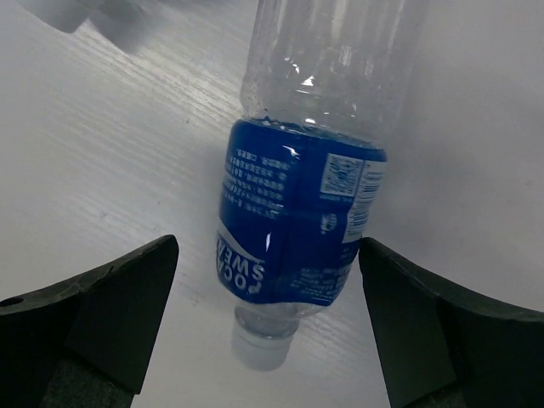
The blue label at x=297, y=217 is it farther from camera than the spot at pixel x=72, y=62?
Nope.
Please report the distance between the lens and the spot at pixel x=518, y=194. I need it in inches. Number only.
7.1
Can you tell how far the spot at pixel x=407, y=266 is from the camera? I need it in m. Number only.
0.106
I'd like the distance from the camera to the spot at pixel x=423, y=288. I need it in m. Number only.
0.088
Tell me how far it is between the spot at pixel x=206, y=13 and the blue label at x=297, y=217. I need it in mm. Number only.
110
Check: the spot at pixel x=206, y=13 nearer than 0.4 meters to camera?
Yep.
